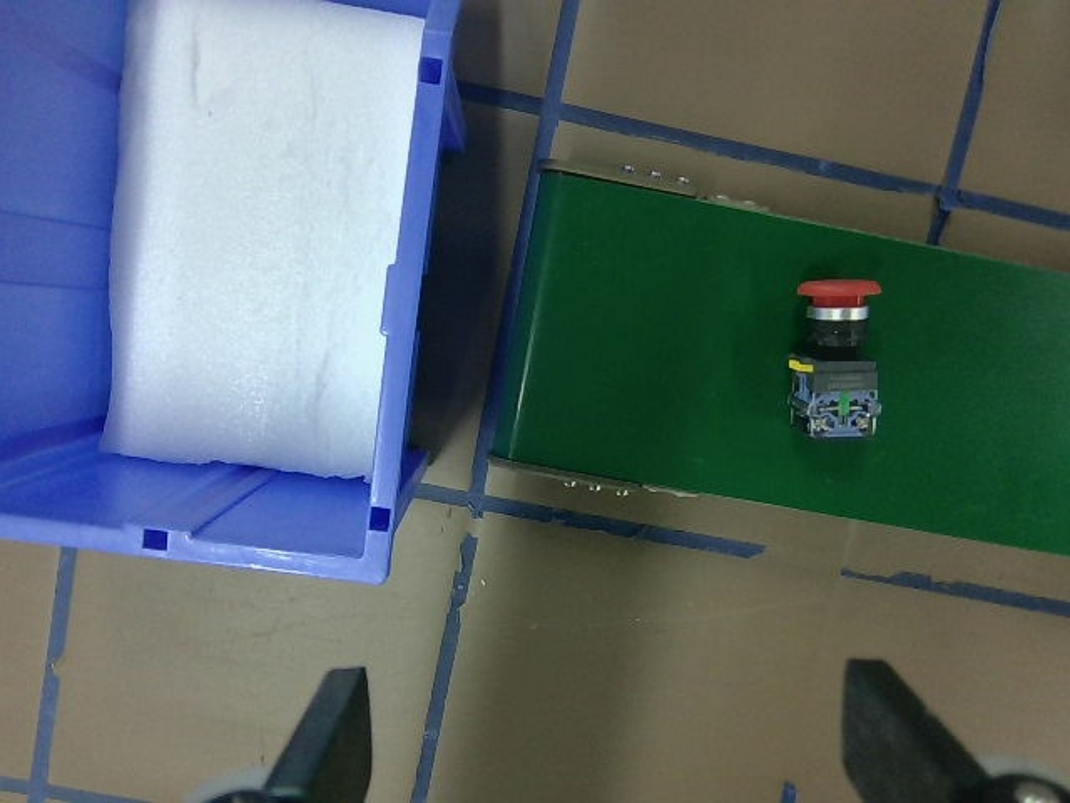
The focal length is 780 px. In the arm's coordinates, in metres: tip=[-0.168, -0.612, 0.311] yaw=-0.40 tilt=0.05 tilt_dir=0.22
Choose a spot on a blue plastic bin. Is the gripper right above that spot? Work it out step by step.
Blue plastic bin: at (69, 494)
Spot straight below the gripper: (546, 476)
Error right in the picture ≈ -0.229 m
Error up in the picture ≈ 0.002 m
Picture right, in the arm's axes = (cos(yaw), sin(yaw)) = (cos(-0.40), sin(-0.40)) = (0.921, -0.389)
Picture up, in the arm's axes = (-sin(yaw), cos(yaw)) = (0.389, 0.921)
Move = error right · picture right + error up · picture up = -0.229 · (0.921, -0.389) + 0.002 · (0.389, 0.921) = (-0.210, 0.091) m
Goal = tip + move = (-0.168, -0.612) + (-0.210, 0.091) = (-0.378, -0.521) m
Length of the move = √((-0.210)² + 0.091²) = 0.229 m
Lined up (within 0.02 m)? 0.229 ≥ 0.02, so no
